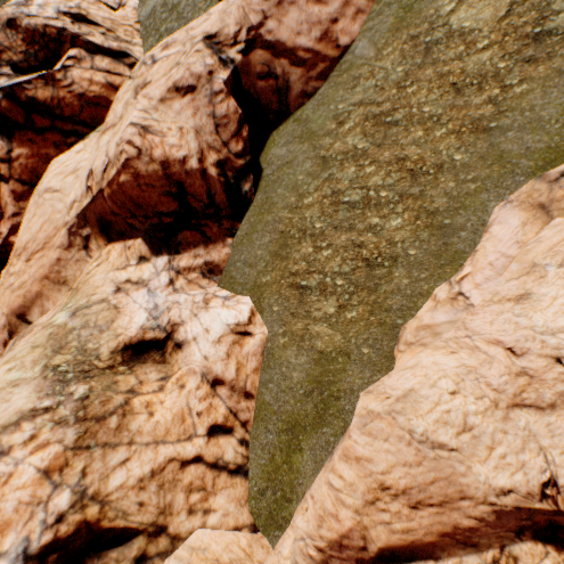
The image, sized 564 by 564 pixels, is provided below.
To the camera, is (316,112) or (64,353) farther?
(316,112)

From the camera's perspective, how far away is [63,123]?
1960 cm

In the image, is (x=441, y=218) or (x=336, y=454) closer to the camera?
(x=336, y=454)

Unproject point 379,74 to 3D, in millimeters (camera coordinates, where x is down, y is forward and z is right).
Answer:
(-7064, 13183, 3343)

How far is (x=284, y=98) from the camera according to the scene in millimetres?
14412

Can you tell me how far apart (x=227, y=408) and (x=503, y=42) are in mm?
13340

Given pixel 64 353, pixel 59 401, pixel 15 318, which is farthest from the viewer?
pixel 15 318

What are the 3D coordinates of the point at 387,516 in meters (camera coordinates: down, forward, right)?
(4.39, 6.55, 1.97)

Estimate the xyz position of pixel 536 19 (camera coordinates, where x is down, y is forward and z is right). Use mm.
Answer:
(-7296, 11000, 7109)

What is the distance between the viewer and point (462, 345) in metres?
7.30

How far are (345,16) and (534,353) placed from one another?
1384 centimetres

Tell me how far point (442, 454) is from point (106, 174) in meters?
13.5

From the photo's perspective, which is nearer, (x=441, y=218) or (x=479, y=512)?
(x=479, y=512)

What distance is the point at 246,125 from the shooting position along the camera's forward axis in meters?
13.5

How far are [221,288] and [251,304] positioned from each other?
4.59 ft

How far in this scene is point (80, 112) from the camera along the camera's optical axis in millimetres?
19826

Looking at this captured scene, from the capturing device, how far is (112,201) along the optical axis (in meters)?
13.3

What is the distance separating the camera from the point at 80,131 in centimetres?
1981

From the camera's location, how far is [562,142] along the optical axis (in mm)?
9477

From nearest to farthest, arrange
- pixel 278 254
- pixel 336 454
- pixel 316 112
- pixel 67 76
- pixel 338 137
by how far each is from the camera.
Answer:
pixel 336 454
pixel 278 254
pixel 338 137
pixel 316 112
pixel 67 76

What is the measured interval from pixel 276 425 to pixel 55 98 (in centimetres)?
2005

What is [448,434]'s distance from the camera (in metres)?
6.37

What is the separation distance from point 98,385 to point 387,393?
744cm
